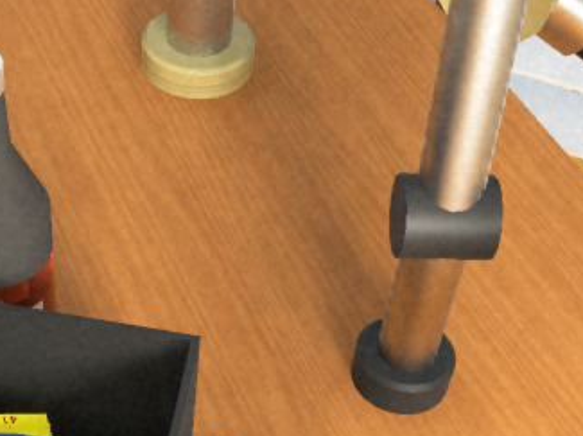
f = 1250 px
Query: From where the camera sits, does the point at 124,304 lie nearer than the point at 47,368?
Result: no
Query: Can you tell how far the point at 99,393 is from the camera?
Result: 0.798 m
Query: Is it the point at 29,316 or the point at 316,108 that's closer to the camera?
Result: the point at 29,316
Query: I'm trying to tell which is farther from the camera, the point at 8,343 or the point at 246,244.
Result: the point at 246,244
